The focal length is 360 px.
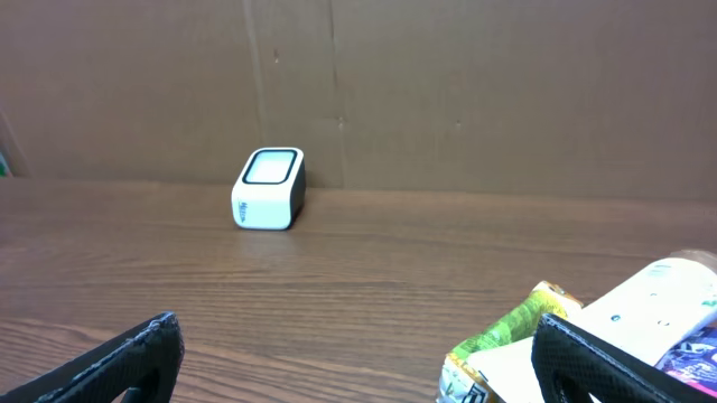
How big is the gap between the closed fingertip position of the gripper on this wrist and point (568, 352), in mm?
49

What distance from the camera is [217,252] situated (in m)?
0.49

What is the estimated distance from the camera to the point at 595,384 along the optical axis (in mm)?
70

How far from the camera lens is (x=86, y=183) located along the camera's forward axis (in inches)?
30.45

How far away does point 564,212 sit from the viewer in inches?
21.06

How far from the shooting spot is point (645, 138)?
20.59 inches

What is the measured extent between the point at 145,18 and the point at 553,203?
749 millimetres

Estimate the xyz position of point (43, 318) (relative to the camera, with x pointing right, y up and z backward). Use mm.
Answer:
(-334, -127, -385)

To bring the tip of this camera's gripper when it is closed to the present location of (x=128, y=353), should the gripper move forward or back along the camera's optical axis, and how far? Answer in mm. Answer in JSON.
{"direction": "back", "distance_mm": 21}

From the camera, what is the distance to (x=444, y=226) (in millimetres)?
517

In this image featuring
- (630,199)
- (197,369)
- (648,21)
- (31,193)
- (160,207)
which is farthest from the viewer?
(31,193)

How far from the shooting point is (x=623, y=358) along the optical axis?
68 mm

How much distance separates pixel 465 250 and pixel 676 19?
39.9 cm

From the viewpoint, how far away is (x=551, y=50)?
50.6cm

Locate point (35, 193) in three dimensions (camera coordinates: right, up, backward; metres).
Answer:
(-0.653, 0.014, -0.734)

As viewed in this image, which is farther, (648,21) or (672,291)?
(648,21)

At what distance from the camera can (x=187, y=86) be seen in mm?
661

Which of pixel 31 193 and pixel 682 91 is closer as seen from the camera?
pixel 682 91

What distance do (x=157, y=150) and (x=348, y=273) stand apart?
53.3cm

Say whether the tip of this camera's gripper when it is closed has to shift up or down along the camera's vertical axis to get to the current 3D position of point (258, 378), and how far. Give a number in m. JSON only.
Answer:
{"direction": "down", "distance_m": 0.115}

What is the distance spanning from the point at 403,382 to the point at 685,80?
54.2 centimetres

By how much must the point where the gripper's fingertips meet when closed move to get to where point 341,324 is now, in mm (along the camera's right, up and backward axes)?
(-14, -87, -261)

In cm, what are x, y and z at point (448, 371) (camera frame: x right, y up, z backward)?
(6.0, -11.0, -23.2)

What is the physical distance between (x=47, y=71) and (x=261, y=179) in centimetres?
55.7

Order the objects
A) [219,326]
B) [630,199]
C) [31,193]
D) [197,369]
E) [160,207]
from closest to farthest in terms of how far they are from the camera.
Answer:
1. [197,369]
2. [219,326]
3. [630,199]
4. [160,207]
5. [31,193]

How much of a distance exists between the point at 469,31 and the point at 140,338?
0.56 meters

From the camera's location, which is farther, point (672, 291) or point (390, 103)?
point (390, 103)
